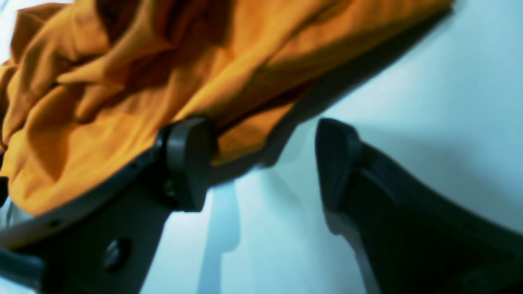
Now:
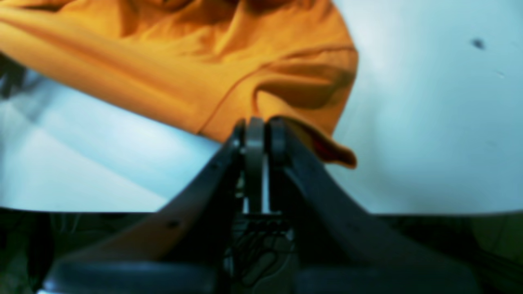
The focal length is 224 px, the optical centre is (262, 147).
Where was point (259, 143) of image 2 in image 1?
moved
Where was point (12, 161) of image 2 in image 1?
out of view
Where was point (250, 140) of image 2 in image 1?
moved
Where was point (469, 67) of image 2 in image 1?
out of view
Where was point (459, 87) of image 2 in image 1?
out of view
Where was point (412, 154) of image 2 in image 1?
out of view
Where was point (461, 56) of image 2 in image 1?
out of view
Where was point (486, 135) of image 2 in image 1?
out of view
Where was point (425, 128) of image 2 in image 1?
out of view
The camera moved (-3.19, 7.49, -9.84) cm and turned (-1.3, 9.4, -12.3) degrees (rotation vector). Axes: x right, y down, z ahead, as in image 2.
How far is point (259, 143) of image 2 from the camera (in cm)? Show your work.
In image 1: it moved, so can't triangulate
Depth by eye ≈ 9.2 cm
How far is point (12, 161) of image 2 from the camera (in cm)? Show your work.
In image 1: out of view, so can't triangulate
Depth by eye ≈ 25.0 cm
